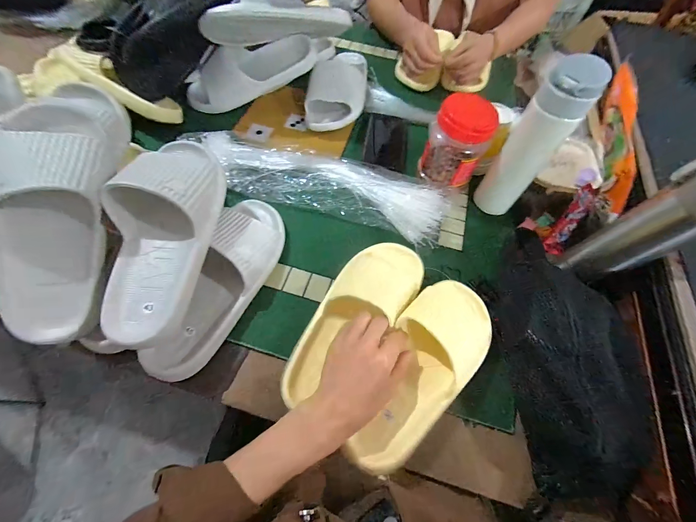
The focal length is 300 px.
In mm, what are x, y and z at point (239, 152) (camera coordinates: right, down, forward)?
(-177, -177, 488)

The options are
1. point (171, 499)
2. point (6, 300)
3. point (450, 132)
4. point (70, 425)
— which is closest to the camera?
point (171, 499)

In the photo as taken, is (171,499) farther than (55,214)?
No

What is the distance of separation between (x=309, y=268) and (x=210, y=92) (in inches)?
16.34

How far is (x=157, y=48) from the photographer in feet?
1.649

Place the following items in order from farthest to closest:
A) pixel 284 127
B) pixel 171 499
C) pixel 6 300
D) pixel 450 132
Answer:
1. pixel 284 127
2. pixel 450 132
3. pixel 6 300
4. pixel 171 499

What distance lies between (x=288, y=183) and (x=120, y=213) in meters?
0.245

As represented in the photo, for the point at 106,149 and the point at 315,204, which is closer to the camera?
the point at 106,149

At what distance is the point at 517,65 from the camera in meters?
0.774

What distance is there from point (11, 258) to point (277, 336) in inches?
11.44

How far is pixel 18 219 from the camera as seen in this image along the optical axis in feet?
1.005

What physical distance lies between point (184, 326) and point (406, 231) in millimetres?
332

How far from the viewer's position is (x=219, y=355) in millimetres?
366

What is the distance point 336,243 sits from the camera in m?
0.474

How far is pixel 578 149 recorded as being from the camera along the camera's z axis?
1.665 ft

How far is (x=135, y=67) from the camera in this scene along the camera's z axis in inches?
19.51

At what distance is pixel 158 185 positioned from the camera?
0.318m

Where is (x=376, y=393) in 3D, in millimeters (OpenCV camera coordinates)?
(28, 129, 291)

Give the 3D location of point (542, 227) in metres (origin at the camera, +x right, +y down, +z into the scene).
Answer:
(0.325, -0.055, 0.501)

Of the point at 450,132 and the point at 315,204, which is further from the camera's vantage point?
the point at 315,204

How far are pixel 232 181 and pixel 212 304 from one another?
21.0 cm

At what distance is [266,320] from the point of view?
399 mm

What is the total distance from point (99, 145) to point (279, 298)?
10.74 inches
